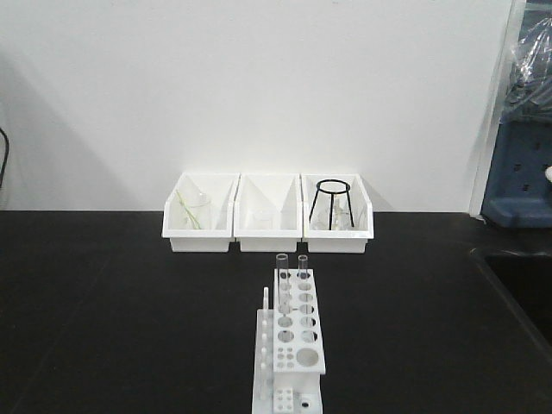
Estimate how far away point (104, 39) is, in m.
0.985
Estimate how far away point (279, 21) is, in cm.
96.4
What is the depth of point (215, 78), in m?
1.013
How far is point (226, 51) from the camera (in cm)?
99.1
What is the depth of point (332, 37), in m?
0.977
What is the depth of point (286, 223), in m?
1.102
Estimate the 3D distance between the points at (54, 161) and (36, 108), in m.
0.140
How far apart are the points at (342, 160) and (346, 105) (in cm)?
14.0
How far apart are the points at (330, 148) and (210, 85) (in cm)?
33.5
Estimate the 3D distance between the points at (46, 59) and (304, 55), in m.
0.610
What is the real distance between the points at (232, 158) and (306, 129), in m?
0.203
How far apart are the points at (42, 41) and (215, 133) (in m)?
0.445
